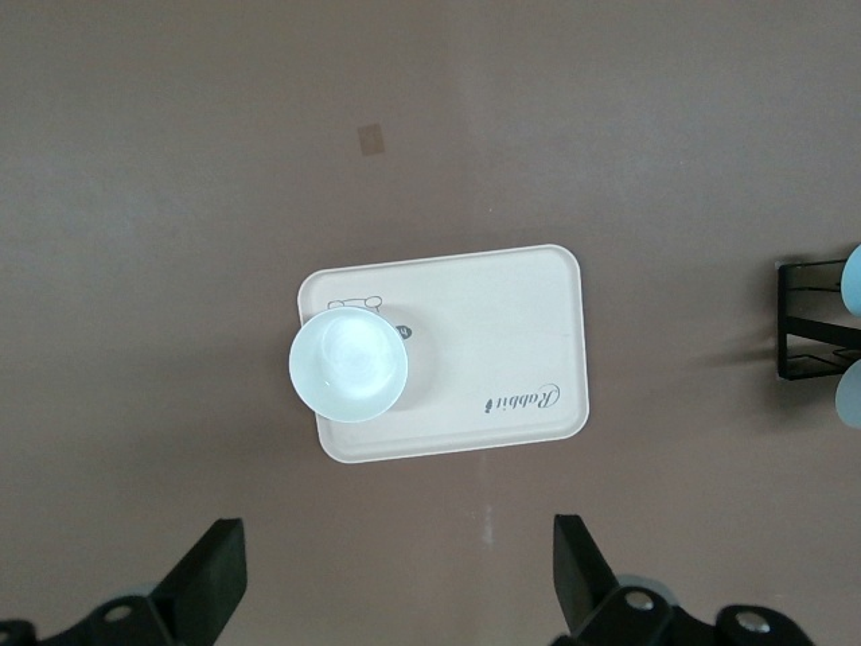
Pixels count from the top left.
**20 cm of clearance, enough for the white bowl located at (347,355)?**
yes

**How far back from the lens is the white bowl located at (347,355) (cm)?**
56.5

